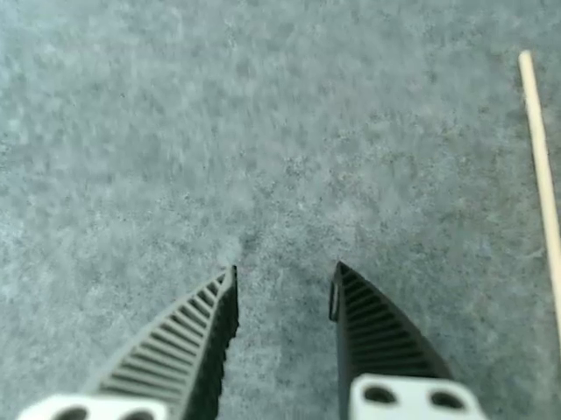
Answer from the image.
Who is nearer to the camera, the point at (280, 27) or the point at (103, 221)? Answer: point at (103, 221)
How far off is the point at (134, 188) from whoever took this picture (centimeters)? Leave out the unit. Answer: 19
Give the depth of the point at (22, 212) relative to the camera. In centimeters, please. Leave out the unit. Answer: 19
